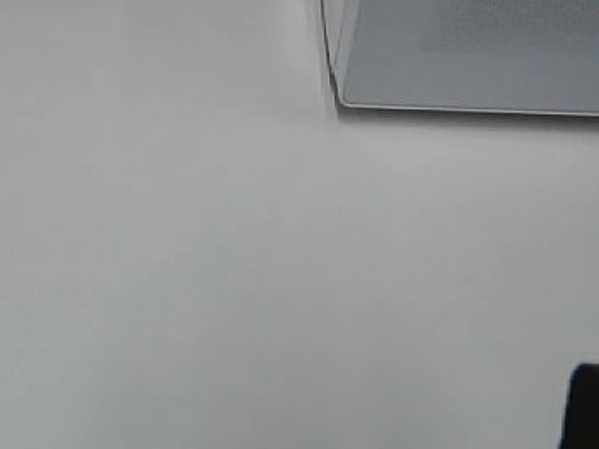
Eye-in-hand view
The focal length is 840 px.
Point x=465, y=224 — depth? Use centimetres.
48.1 cm.

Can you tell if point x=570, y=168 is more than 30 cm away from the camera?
Yes.

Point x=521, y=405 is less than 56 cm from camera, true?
Yes.

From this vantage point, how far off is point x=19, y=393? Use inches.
15.1 in.

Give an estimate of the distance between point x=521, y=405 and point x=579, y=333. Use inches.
2.2 in.

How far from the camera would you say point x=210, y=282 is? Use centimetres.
43.9 cm.

